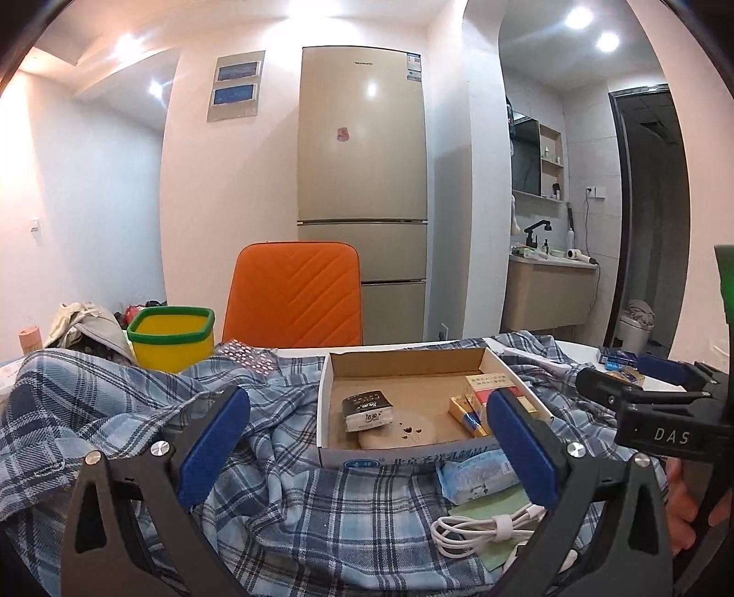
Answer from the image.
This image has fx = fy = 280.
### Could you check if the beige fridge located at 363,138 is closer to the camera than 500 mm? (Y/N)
N

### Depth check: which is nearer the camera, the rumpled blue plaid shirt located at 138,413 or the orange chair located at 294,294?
Between the rumpled blue plaid shirt located at 138,413 and the orange chair located at 294,294, the one that comes first in depth is the rumpled blue plaid shirt.

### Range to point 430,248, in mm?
The estimated depth of point 430,248 from the camera is 1704 mm.

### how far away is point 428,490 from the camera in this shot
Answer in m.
In this image, the depth of point 428,490 is roughly 0.208 m.

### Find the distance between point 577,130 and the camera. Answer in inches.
Point 577,130 appears at a camera distance of 55.4 in.

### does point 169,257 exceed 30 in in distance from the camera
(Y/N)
Y

